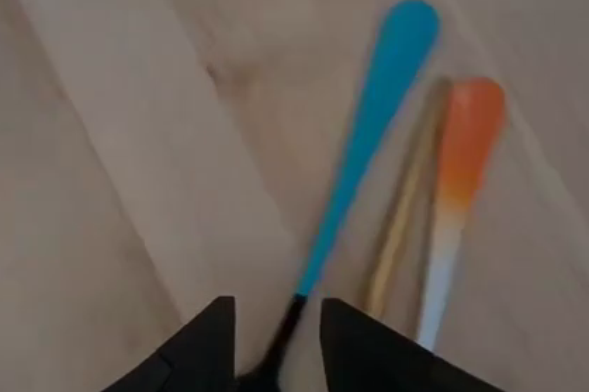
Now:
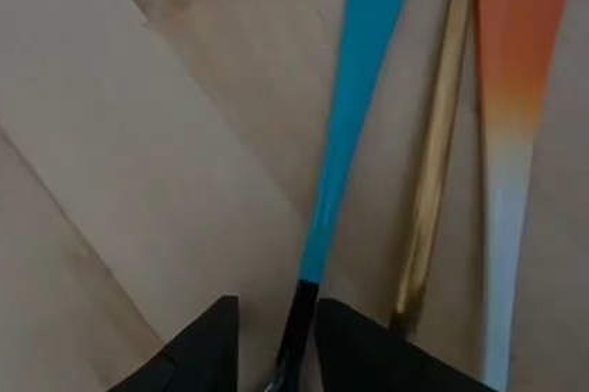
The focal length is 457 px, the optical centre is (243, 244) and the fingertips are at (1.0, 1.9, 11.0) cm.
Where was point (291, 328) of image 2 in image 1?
[285, 327]
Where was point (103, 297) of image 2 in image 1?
[143, 283]
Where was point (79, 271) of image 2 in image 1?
[128, 262]
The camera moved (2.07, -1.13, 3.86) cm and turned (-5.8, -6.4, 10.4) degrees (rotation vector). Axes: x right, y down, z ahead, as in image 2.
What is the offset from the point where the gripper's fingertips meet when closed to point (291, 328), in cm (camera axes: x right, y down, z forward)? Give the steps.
Match in image 1: (285, 327)
Lens distortion: small
Without the rotation = (285, 327) rotated by (5.8, 6.4, -10.4) degrees = (346, 268)
Shift in y = 268 - 328 = -60 px
Pixels from centre = 268 - 244 = 24 px
Depth = (focal length * move down - pixels from centre * move ahead) / shift = (457 * (-1.13) - 24 * 3.86) / (-60) = (-516.41 - 92.64) / (-60) = -609.05 / (-60) = 10.2 cm
Right of the camera = (x - centre x) * depth / focal length = (291 - 243) * 10.2 / 457 = 1.1 cm
Down from the camera = (y - centre y) * depth / focal length = (328 - 244) * 10.2 / 457 = 1.9 cm
From the fingertips = (right, down, depth) - fingertips = (1.1, 1.9, 10.2) - (1.0, 1.9, 11.0) = (0.1, 0.0, -0.8) cm
Between the fingers? yes
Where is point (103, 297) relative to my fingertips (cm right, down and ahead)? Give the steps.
Match in image 1: (143, 283)
Lens distortion: small
Without the rotation = (143, 283) rotated by (5.8, 6.4, -10.4) degrees = (200, 249)
Shift in x = 200 - 103 = 97 px
Pixels from centre = 200 - 243 = -43 px
Depth = (focal length * move right - pixels from centre * move ahead) / shift = (457 * 2.07 - (-43) * 3.86) / 97 = (945.99 - (-165.98)) / 97 = 1111.97 / 97 = 11.5 cm
Right of the camera = (x - centre x) * depth / focal length = (103 - 243) * 11.5 / 457 = -3.5 cm
Down from the camera = (y - centre y) * depth / focal length = (297 - 244) * 11.5 / 457 = 1.3 cm
From the fingertips = (right, down, depth) - fingertips = (-3.5, 1.3, 11.5) - (1.0, 1.9, 11.0) = (-4.5, -0.6, 0.5) cm
Between the fingers? maybe
